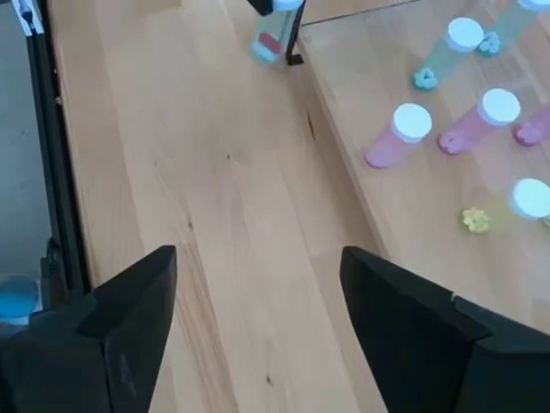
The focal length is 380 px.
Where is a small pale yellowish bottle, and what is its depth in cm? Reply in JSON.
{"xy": [524, 204], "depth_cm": 23.9}
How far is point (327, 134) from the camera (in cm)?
37.0
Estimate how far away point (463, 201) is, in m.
0.30
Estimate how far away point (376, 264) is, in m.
0.09
